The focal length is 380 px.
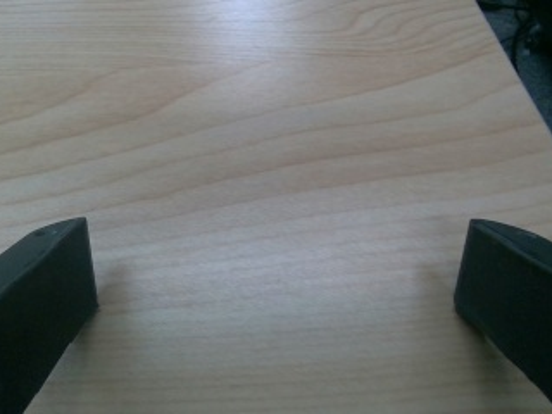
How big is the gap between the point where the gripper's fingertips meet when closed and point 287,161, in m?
0.02

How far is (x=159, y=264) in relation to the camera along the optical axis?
0.327 ft

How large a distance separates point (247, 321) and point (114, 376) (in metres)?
0.04

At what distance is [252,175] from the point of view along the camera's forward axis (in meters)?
0.12

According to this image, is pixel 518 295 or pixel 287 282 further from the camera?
pixel 287 282

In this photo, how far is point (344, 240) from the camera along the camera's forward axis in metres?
0.11

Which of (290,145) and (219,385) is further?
(290,145)

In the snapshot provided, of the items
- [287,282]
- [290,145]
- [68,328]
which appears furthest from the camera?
[290,145]

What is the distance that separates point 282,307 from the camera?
0.10m

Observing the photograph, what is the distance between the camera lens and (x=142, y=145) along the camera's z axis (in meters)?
0.12

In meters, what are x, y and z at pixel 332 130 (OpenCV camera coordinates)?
(0.018, -0.025, 0.126)

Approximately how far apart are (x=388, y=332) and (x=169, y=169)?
0.08 meters

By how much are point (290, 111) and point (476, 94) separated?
67 millimetres

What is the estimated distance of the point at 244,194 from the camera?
4.41 inches

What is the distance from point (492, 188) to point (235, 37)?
103 millimetres

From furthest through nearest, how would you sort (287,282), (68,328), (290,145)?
(290,145) > (287,282) > (68,328)

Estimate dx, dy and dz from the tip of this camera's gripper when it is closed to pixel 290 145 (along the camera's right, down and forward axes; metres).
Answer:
(0.006, -0.028, 0.009)

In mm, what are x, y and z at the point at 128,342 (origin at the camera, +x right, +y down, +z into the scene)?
(-37, 34, 90)

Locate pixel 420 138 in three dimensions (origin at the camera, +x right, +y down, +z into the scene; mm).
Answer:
(47, -22, 127)

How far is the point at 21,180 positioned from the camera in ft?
0.35

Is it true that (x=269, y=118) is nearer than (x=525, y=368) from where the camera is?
No

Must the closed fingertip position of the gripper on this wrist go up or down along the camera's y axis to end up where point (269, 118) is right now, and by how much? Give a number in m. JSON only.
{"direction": "up", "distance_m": 0.038}

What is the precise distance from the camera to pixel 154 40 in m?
0.14

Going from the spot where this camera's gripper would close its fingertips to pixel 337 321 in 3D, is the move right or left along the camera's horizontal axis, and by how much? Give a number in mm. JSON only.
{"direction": "right", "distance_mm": 17}

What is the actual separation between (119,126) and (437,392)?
4.62 inches

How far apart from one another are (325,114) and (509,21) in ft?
4.55

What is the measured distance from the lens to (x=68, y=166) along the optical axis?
0.11 meters
